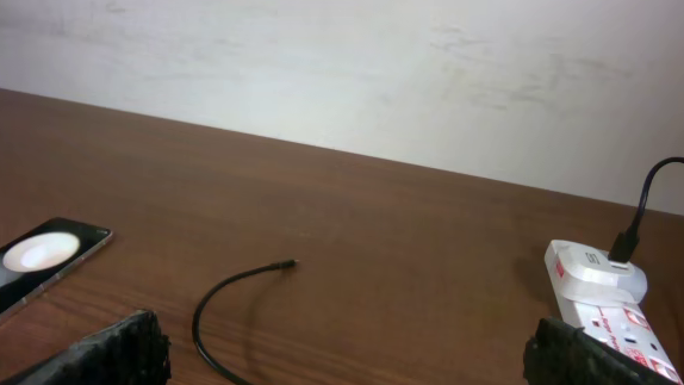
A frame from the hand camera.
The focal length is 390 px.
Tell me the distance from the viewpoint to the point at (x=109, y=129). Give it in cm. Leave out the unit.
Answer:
63.4
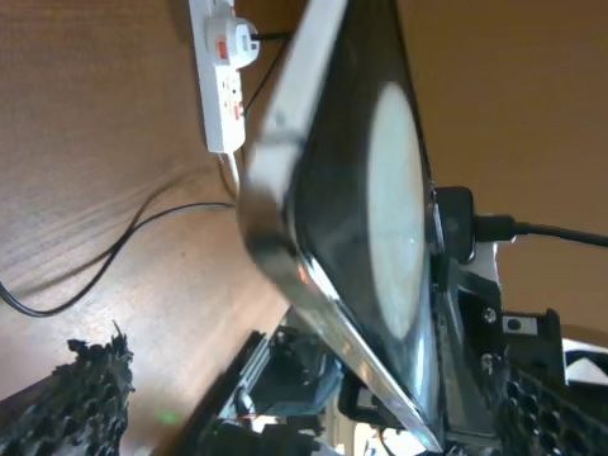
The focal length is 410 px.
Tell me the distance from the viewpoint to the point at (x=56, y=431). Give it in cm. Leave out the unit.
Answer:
8.0
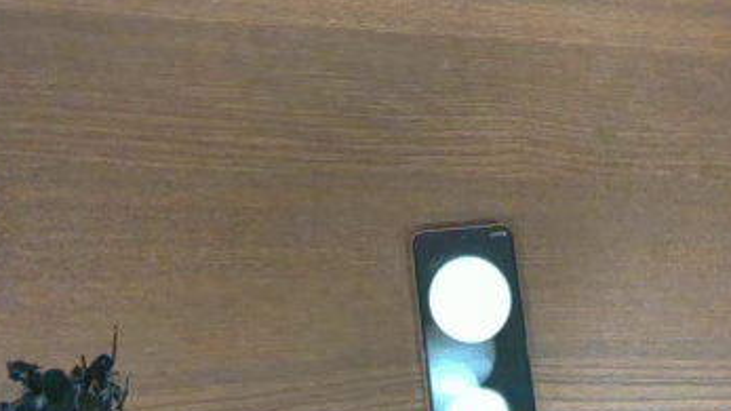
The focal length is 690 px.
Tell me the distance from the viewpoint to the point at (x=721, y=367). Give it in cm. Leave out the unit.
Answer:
47.1
